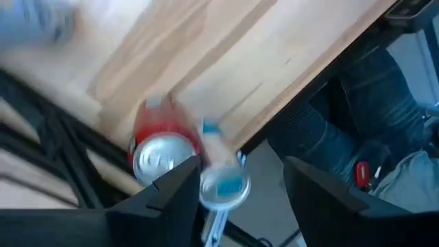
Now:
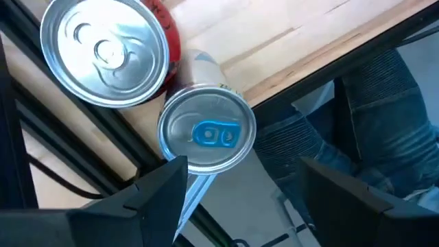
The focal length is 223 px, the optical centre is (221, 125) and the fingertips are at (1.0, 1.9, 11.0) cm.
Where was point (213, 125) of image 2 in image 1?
[226, 183]
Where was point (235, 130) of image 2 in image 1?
[239, 182]
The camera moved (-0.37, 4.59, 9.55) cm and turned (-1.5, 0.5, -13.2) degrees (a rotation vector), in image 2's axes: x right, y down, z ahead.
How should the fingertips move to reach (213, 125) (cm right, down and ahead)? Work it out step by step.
Match in image 1: (226, 183)
Lens distortion: small
Without the rotation = (226, 183) rotated by (1.5, -0.5, 13.2) degrees = (211, 176)
Parallax in y = 176 − 125 = 51 px
Pixels from centre = 176 − 125 = 51 px
Depth = (focal length × move down − pixels from centre × move ahead) ÷ parallax = (223 × 4.59 − 51 × 9.55) ÷ 51 = (1023.57 − 487.05) ÷ 51 = 536.52 ÷ 51 = 10.5 cm
Right of the camera = (x − centre x) × depth ÷ focal length = (213 − 221) × 10.5 ÷ 223 = -0.4 cm
Down from the camera = (y − centre y) × depth ÷ focal length = (125 − 125) × 10.5 ÷ 223 = 0.0 cm
Offset = (right, down, depth) − fingertips = (-0.4, 0.0, 10.5) − (1.0, 1.9, 11.0) = (-1.4, -1.9, -0.5) cm
Is that point where the fingertips would close? no
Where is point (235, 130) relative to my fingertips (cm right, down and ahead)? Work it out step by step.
Match in image 1: (239, 182)
Lens distortion: small
Without the rotation = (239, 182) rotated by (1.5, -0.5, 13.2) degrees = (224, 178)
Parallax in y = 178 − 130 = 48 px
Pixels from centre = 178 − 125 = 53 px
Depth = (focal length × move down − pixels from centre × move ahead) ÷ parallax = (223 × 4.59 − 53 × 9.55) ÷ 48 = (1023.57 − 506.15) ÷ 48 = 517.42 ÷ 48 = 10.8 cm
Right of the camera = (x − centre x) × depth ÷ focal length = (235 − 221) × 10.8 ÷ 223 = 0.7 cm
Down from the camera = (y − centre y) × depth ÷ focal length = (130 − 125) × 10.8 ÷ 223 = 0.2 cm
Offset = (right, down, depth) − fingertips = (0.7, 0.2, 10.8) − (1.0, 1.9, 11.0) = (-0.3, -1.7, -0.2) cm
Is that point where the fingertips would close? maybe
